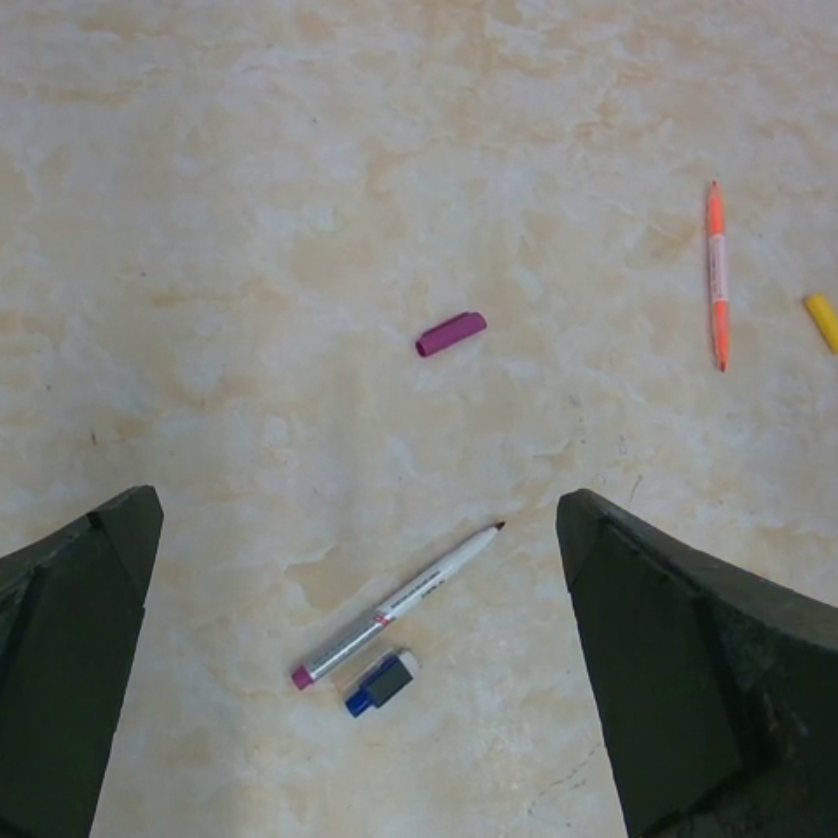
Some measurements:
Relative to the gripper, is the yellow pen cap @ 833,332 on the right or the left in this photo?
=> Right
what move in the camera's directions, left/right, up/down and forward/back, gets the yellow pen cap @ 833,332 to where the orange-tipped white pen @ 718,252 is?
=> Left: 7.7 cm, up: 5.2 cm, back: 0.2 cm
